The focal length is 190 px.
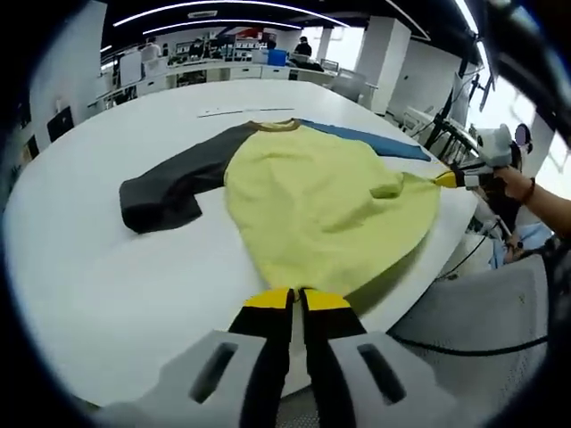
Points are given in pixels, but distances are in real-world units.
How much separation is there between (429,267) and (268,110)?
54.6cm

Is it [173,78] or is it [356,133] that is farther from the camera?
[173,78]

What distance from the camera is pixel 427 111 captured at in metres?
2.26

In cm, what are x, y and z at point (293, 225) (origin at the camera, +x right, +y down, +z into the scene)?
(-0.1, 1.7, 20.4)

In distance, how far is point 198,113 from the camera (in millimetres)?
435

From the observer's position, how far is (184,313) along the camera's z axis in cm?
13.4

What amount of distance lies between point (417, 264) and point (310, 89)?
3.088ft

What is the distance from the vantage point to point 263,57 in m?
2.08

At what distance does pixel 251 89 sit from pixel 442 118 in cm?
92.0

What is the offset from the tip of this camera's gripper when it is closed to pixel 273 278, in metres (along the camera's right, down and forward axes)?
(-0.016, 0.012, 0.038)

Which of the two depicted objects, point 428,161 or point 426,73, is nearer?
point 428,161

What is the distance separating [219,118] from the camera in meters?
0.42

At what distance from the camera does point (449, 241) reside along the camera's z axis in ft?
0.83

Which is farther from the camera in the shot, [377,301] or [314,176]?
[314,176]

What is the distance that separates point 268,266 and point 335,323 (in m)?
0.11

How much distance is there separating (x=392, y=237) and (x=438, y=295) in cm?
11.4

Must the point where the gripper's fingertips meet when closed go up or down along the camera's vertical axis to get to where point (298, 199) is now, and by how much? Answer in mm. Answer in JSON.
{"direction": "up", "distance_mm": 63}

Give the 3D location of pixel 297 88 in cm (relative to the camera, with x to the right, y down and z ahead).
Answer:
(1.9, -60.1, 79.9)

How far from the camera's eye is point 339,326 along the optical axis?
7.1 cm

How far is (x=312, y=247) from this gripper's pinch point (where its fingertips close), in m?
0.06

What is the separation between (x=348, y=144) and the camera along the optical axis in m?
0.40

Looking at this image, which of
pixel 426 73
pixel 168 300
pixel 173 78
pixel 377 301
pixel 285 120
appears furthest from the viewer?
pixel 426 73

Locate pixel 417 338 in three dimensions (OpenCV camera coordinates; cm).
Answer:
(13.6, 14.2, 13.7)

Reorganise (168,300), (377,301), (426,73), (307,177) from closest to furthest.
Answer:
1. (168,300)
2. (377,301)
3. (307,177)
4. (426,73)

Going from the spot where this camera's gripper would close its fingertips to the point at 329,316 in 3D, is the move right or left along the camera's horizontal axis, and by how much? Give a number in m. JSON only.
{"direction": "right", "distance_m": 0.020}

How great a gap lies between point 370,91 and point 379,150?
355.3 centimetres

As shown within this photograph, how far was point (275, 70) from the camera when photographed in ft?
6.43
